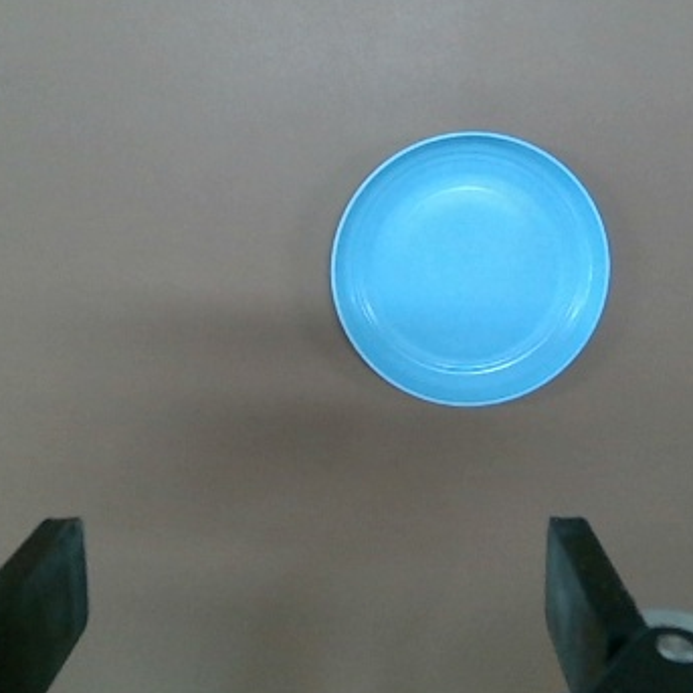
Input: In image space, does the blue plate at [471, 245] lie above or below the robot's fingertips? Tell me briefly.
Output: The blue plate at [471, 245] appears above the robot's fingertips in the picture.
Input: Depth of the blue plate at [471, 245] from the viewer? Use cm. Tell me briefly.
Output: Depth: 57.2 cm.
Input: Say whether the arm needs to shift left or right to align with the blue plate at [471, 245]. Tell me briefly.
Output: Right, judging by the image.
